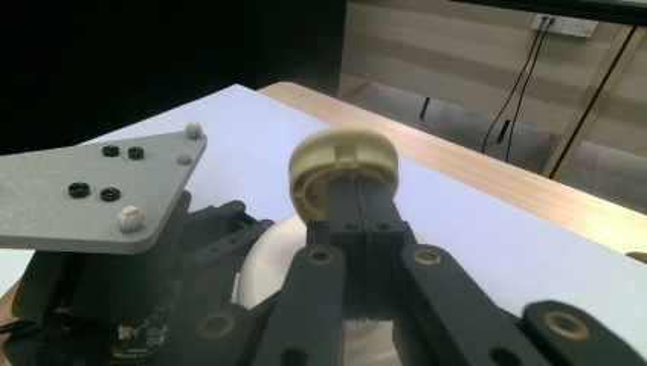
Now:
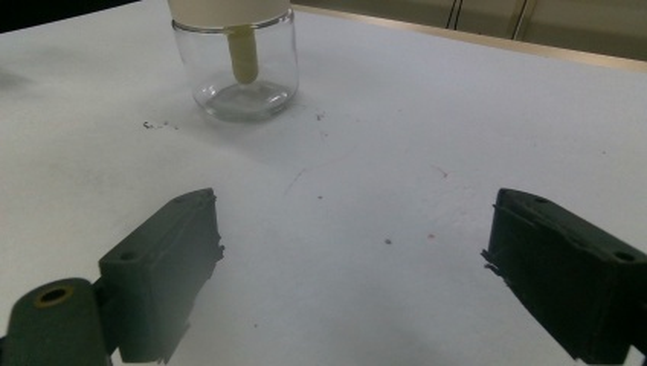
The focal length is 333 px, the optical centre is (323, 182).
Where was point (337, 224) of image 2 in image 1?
out of view
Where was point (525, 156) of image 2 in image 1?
out of view
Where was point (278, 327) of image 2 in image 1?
out of view
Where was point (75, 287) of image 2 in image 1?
on the gripper
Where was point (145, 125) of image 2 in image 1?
out of view
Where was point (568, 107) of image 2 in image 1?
out of view
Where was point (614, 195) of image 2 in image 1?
out of view
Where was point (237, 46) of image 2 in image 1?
out of view
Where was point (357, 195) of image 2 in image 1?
out of view
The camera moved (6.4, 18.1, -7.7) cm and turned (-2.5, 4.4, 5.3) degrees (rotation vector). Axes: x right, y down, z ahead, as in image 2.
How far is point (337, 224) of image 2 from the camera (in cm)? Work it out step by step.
Match in image 1: out of view, so can't triangulate
Estimated depth ≈ 17.3 cm
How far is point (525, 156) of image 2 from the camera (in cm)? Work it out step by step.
Match in image 1: out of view, so can't triangulate
Estimated depth ≈ 21.1 cm
